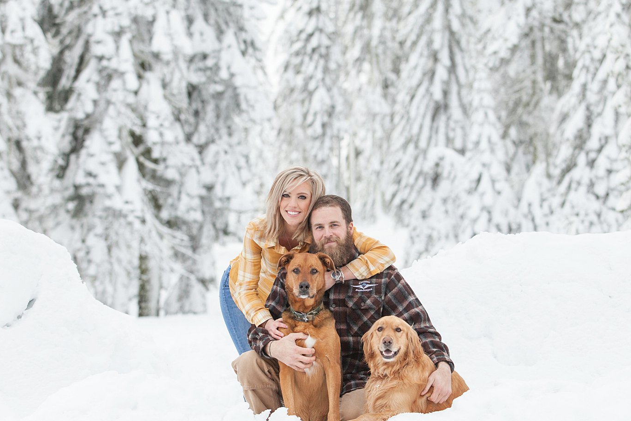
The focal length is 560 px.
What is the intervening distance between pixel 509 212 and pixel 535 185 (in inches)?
38.8

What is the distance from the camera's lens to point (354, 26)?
22490 millimetres

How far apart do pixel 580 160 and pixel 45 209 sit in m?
10.6

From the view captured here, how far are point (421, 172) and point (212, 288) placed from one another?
21.0 feet

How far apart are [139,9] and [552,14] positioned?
10.1 metres

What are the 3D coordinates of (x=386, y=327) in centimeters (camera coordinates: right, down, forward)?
(38, 63, 301)

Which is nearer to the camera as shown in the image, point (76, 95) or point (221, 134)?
point (76, 95)

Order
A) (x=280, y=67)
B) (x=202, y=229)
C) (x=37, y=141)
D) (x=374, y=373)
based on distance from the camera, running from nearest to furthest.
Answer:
(x=374, y=373), (x=37, y=141), (x=202, y=229), (x=280, y=67)

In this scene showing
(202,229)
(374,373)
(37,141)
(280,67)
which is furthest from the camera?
(280,67)

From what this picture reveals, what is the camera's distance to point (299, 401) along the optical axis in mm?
3284

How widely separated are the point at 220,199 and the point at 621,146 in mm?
7737

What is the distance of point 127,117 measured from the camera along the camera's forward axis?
1043cm

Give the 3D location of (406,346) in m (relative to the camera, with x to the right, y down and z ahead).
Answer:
(0.49, 0.73, 3.01)

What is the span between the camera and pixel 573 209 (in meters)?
11.3

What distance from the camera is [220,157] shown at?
1218cm

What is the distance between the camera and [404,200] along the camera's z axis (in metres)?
15.5

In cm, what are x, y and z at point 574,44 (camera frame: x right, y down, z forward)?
(692, -443, 1483)

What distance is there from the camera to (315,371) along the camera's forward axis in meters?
3.21

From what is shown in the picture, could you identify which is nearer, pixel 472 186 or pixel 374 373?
pixel 374 373

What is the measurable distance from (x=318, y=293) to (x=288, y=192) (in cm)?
74

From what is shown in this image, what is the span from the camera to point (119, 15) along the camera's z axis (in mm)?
10179

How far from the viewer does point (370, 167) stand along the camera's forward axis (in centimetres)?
2502
